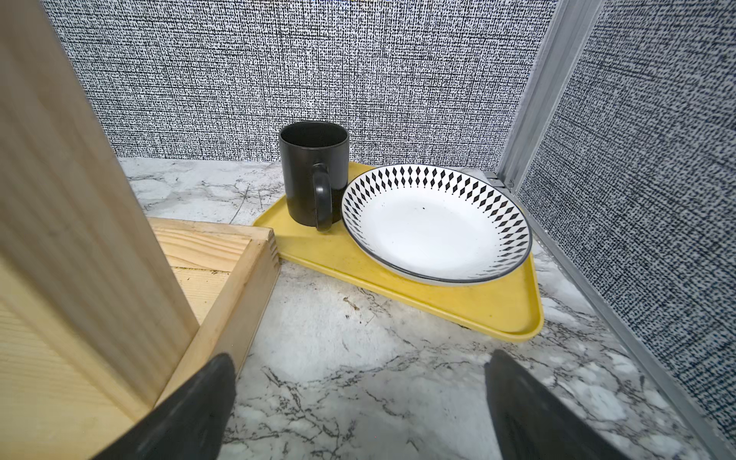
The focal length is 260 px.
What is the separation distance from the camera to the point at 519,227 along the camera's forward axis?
0.27m

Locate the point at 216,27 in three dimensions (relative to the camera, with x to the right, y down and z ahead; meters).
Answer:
(-0.199, -0.257, 0.361)

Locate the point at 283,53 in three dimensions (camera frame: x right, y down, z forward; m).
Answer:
(-0.109, -0.229, 0.374)

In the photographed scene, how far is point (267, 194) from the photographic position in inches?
15.33

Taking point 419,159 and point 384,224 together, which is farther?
point 419,159

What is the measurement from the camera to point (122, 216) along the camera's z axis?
0.11 m

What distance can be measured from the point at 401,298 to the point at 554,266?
0.19m

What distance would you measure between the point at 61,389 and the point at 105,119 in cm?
43.2

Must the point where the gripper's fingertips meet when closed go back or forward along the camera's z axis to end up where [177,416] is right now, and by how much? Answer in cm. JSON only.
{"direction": "back", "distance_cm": 2.8}

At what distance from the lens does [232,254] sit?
9.11 inches

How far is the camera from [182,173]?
431 mm

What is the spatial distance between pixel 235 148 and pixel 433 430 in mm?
450

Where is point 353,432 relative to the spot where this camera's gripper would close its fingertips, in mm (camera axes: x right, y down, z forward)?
(-4, 72, 67)

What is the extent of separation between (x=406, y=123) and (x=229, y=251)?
31.4 centimetres

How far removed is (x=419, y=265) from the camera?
0.25 metres

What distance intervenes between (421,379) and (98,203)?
203 mm

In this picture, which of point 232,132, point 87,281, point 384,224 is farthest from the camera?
point 232,132

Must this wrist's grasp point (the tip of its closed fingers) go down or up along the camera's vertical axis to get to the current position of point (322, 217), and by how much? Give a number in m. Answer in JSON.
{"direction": "up", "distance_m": 0.056}

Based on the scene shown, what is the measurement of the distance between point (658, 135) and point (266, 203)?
467mm

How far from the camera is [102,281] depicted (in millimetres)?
99

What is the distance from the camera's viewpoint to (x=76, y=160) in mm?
88

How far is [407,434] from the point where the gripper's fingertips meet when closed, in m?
0.11

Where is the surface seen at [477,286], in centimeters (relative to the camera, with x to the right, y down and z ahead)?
(11.5, 5.7, 24.9)

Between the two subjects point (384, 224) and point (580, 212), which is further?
point (580, 212)

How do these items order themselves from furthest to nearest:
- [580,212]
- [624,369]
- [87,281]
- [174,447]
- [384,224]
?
[580,212], [384,224], [624,369], [87,281], [174,447]

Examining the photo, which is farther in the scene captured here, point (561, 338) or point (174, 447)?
point (561, 338)

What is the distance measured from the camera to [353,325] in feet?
0.71
